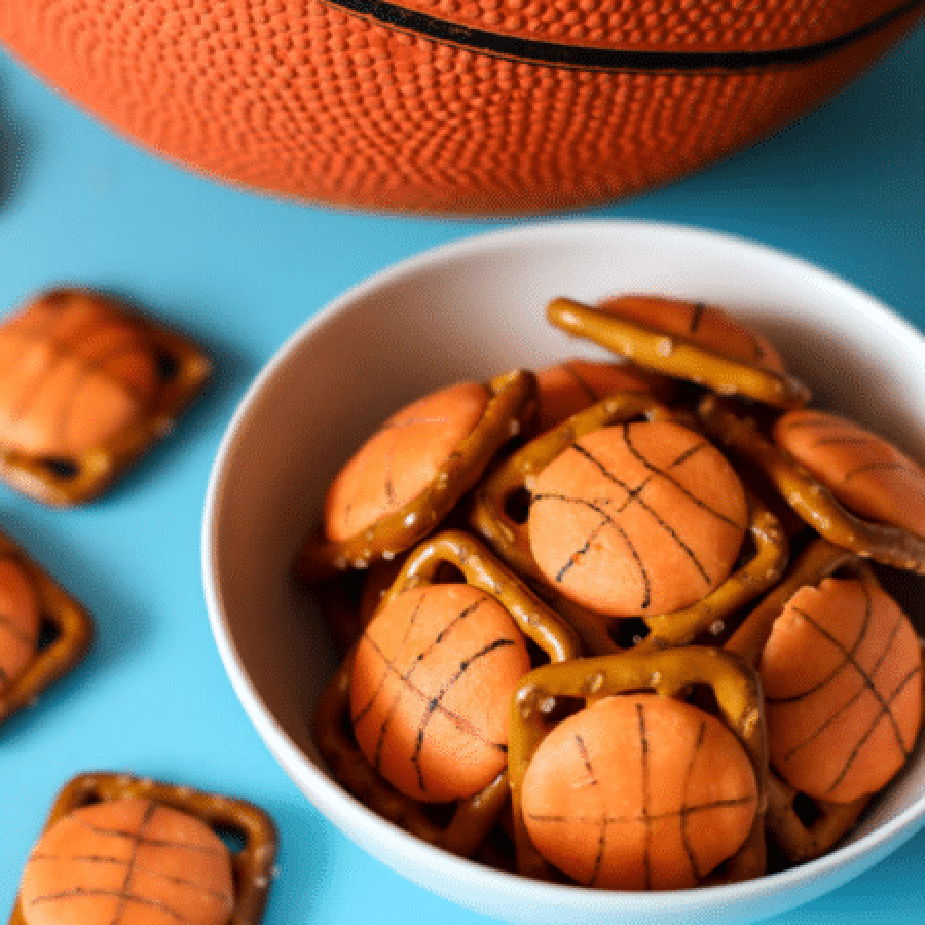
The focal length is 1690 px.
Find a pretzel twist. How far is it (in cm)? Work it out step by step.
Position in the image: (677, 356)
Edges: (547, 309), (808, 399)
Span in pixels = sqrt((808 - 547)^2 + (399 - 309)^2) = 276 px
Actual span ≈ 3.3 cm
Distance from the camera = focal length * actual span / span in pixels = 1690 * 3.3 / 276 = 20.2 cm
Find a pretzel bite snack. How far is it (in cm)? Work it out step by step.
Position in the image: (438, 691)
Edges: (397, 823), (479, 543)
Span in pixels = sqrt((479 - 397)^2 + (823 - 543)^2) = 292 px
Actual span ≈ 3.4 cm
Distance from the camera = focal length * actual span / span in pixels = 1690 * 3.4 / 292 = 19.7 cm
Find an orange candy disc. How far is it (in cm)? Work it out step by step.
Position in the image: (640, 794)
Edges: (523, 800), (757, 788)
Span in pixels = sqrt((757 - 523)^2 + (800 - 788)^2) = 234 px
Actual span ≈ 2.5 cm
Distance from the camera = focal length * actual span / span in pixels = 1690 * 2.5 / 234 = 18.1 cm
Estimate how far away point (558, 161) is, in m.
0.22
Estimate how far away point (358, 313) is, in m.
0.23
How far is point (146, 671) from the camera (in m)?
0.25
